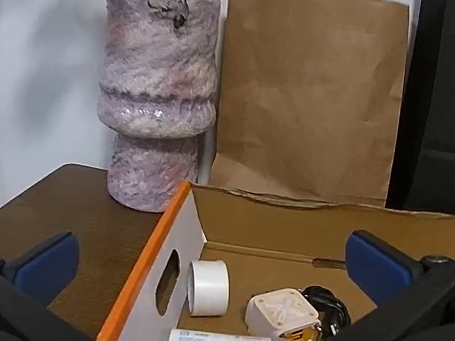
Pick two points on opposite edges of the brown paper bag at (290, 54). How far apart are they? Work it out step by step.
Real size ≈ 20.4 cm
Opposite edges: (223, 47), (404, 67)
Apparent size = √((404 - 223)² + (67 - 47)²) = 182 px
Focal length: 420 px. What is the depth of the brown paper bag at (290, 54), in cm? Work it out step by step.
Distance = focal length × real size / apparent size = 420 × 20.4 / 182 = 47.1 cm
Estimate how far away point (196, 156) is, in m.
0.495
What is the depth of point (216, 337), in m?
0.213
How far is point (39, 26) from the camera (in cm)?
56.9
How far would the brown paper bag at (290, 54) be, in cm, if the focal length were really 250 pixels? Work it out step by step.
Distance = focal length × real size / apparent size = 250 × 20.4 / 182 = 28.0 cm
